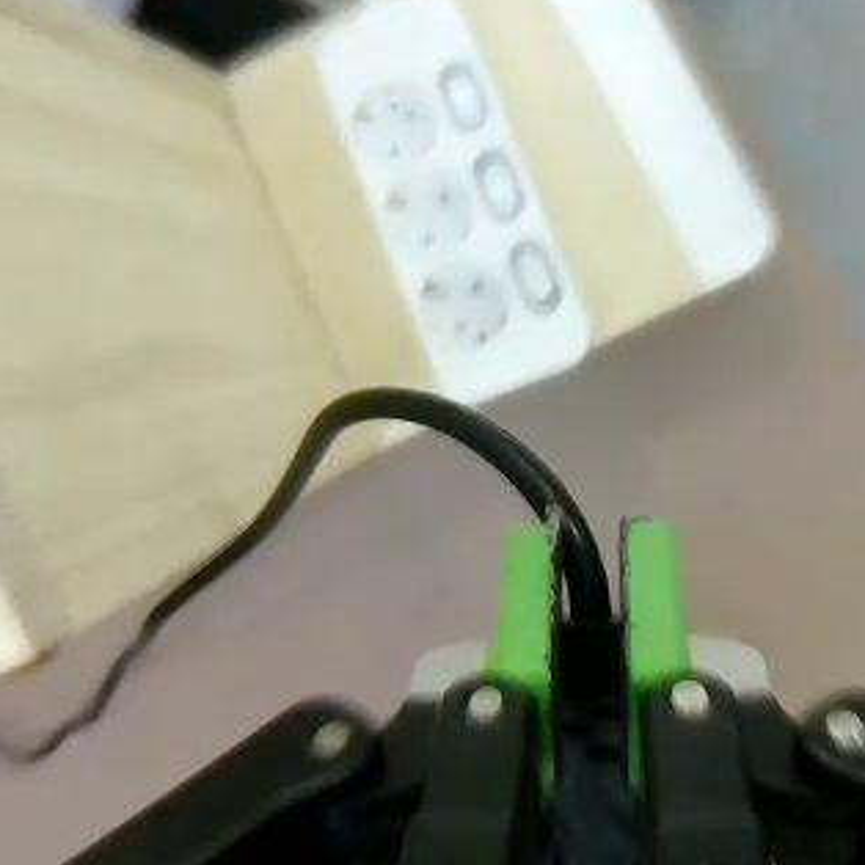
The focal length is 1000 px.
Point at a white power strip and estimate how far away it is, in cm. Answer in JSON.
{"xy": [483, 274], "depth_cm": 41.6}
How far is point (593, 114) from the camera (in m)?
0.45
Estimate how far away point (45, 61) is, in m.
0.29
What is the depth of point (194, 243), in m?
0.35
